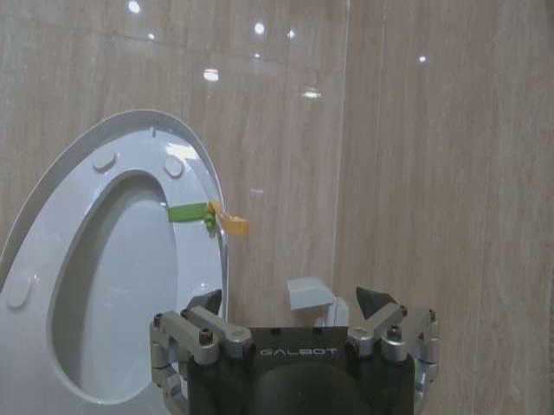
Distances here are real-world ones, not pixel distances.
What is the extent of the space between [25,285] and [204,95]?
1.825 ft

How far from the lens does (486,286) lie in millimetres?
346

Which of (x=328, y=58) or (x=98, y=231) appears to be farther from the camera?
(x=328, y=58)

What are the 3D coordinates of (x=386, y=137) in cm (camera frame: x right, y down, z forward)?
(24.0, -12.3, 63.0)

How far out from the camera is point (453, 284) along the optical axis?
402 mm

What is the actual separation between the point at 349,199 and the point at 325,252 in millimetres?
153

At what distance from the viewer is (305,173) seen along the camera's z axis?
2.852 ft

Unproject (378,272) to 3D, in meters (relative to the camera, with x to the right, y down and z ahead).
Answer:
(0.216, 0.101, 0.609)

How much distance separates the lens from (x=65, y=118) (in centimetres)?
81.3

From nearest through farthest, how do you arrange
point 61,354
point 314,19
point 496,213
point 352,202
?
point 496,213, point 61,354, point 352,202, point 314,19

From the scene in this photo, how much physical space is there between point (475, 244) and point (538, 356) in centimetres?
11.2

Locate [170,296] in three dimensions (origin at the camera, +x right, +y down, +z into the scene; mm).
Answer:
(-208, 122, 537)

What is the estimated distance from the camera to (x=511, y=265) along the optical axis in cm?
32.0

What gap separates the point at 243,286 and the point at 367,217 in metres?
0.394

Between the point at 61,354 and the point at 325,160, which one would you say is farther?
the point at 325,160

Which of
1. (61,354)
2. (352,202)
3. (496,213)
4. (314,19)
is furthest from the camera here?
(314,19)

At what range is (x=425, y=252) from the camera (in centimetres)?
46.7

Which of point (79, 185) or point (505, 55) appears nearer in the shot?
point (505, 55)

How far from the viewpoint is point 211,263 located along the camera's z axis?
50.0 cm

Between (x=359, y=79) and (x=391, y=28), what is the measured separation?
15.3cm

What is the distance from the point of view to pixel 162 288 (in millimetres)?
538

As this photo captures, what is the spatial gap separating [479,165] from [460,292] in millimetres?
133

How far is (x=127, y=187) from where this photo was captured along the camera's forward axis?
0.543 meters
